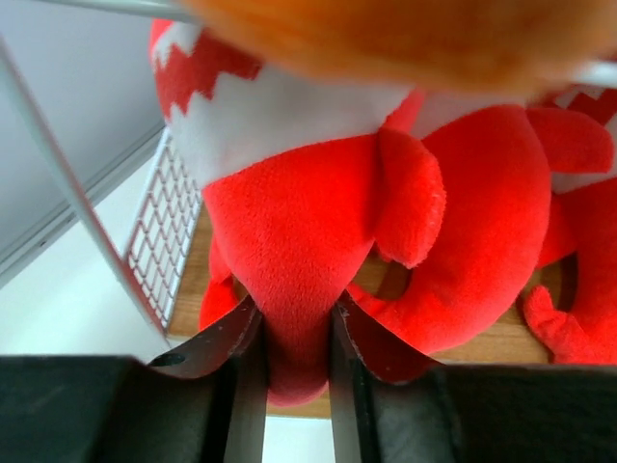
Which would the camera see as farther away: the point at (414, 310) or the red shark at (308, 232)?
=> The point at (414, 310) lies farther out.
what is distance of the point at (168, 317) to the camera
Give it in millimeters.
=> The depth is 184 mm.
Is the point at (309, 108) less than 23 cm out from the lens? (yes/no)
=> yes
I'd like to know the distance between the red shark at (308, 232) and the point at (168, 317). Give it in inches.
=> Roughly 4.4 in in a straight line.
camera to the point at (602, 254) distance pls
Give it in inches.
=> The depth is 7.4 in.
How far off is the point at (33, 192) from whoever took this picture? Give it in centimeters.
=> Looks like 50.4 cm.
